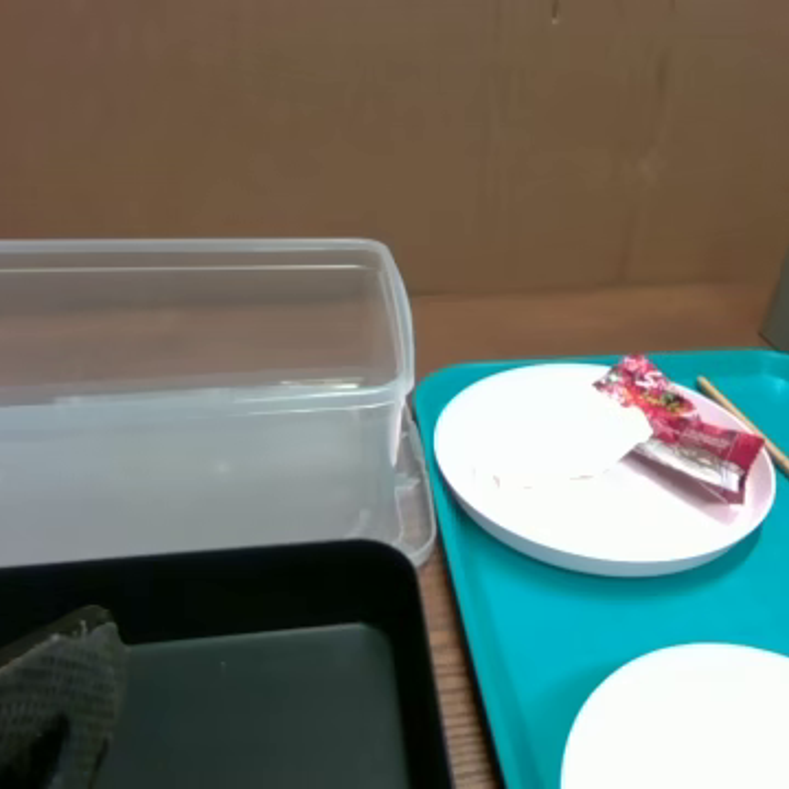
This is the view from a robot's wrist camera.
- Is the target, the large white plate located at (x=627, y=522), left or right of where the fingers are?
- Right
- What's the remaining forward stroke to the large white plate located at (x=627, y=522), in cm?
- About 23.2cm
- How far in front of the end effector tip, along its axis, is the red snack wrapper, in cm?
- About 25.2cm
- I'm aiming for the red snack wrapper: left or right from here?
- Right
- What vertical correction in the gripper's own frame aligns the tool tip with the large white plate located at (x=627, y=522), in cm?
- 14.9cm down
